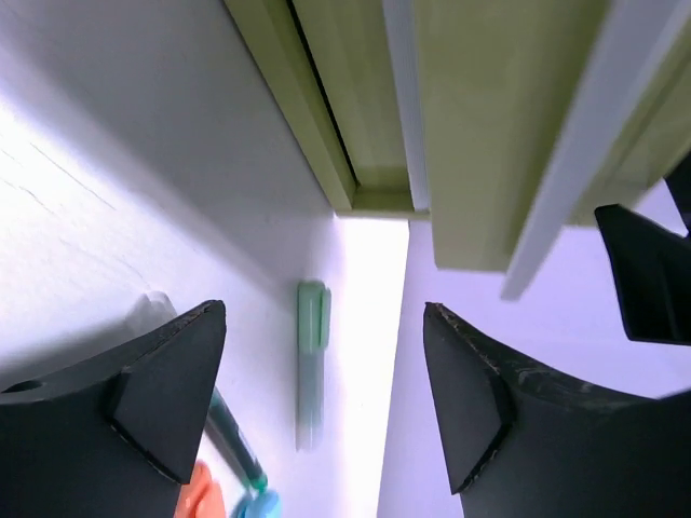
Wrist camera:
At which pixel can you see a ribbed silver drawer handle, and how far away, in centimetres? No ribbed silver drawer handle in view
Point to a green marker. 310,360
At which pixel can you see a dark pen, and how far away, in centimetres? 231,438, 19 cm
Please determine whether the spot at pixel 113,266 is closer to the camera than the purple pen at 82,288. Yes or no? No purple pen visible
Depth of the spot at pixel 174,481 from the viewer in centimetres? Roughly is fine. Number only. 11
